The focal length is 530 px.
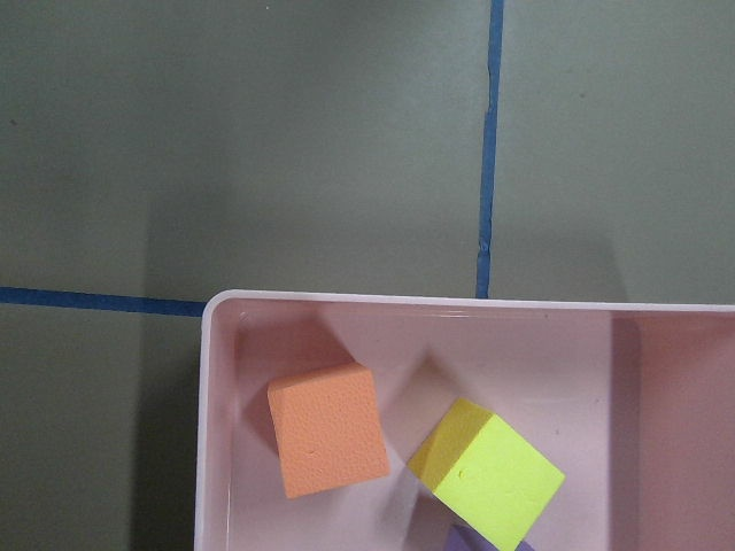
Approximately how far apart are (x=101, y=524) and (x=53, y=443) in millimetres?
60

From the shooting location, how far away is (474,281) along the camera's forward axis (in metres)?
0.392

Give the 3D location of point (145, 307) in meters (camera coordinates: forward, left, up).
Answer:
(0.351, 0.146, -0.019)

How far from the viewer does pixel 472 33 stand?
402 mm

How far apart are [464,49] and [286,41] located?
132 mm

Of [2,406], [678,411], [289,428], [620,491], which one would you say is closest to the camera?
[289,428]

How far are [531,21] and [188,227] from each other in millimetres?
301

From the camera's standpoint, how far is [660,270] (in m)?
0.420

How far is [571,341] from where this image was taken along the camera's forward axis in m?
0.402

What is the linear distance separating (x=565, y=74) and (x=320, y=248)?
0.235m

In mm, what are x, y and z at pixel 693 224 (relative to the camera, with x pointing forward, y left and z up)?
(428, -261, 44)

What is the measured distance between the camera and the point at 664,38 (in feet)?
1.417

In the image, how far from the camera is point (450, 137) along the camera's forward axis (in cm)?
39.5

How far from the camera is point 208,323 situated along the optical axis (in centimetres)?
26.0

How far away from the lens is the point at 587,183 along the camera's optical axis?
1.355 ft

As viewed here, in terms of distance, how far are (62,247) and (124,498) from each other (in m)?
0.167

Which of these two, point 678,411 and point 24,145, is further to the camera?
point 678,411

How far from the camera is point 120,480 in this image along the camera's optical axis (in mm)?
343

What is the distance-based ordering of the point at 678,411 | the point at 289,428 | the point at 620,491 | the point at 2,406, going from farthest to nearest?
the point at 620,491, the point at 678,411, the point at 2,406, the point at 289,428

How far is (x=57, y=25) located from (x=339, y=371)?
29.2cm

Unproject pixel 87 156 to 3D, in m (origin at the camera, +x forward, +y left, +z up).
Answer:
(0.349, 0.183, 0.080)

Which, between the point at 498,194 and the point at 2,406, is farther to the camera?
the point at 498,194
